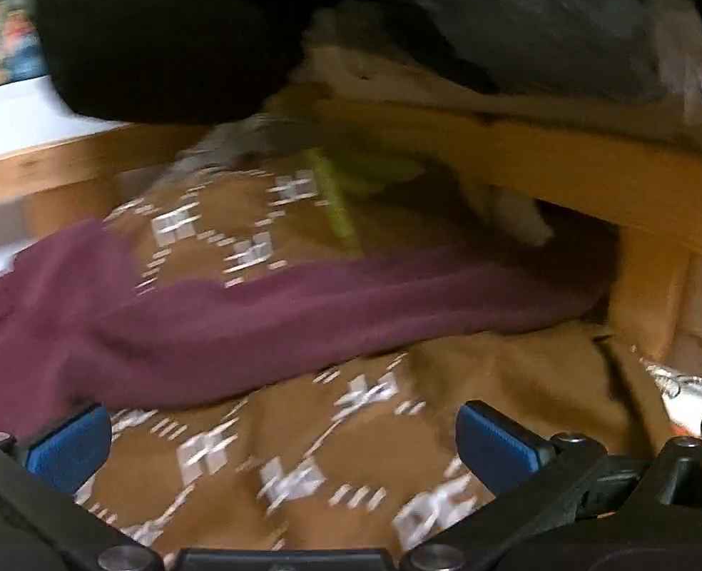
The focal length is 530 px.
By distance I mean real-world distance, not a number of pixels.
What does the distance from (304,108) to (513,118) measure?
0.32m

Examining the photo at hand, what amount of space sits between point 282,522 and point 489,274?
22.2 centimetres

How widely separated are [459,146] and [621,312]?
19.6cm

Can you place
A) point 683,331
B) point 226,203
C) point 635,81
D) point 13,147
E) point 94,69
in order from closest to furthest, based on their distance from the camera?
point 635,81 → point 683,331 → point 94,69 → point 226,203 → point 13,147

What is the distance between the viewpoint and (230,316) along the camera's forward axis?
346 mm

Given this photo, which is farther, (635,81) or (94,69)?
(94,69)

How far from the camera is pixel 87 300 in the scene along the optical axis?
15.12 inches

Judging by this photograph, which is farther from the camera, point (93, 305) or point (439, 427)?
point (93, 305)

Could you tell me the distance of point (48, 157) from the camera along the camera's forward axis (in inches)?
21.74

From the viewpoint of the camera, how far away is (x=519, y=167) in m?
0.38

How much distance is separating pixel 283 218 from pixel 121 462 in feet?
0.73

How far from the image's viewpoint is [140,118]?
1.377 ft

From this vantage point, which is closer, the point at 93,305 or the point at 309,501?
the point at 309,501

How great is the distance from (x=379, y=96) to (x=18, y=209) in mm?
460

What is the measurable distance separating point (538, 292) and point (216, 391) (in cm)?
22.5

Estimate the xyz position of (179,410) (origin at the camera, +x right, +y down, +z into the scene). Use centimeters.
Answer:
(-10.7, 8.0, 32.1)

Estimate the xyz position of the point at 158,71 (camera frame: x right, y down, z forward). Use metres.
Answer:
(-0.142, -0.162, 0.362)

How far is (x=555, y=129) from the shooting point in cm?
34.0

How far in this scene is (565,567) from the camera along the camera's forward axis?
0.05 m

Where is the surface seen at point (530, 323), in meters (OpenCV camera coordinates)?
(0.116, 0.025, 0.332)

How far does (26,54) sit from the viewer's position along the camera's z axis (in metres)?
0.55

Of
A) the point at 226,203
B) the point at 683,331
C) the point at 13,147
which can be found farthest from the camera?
the point at 13,147

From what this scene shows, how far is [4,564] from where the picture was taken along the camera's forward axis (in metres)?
0.05
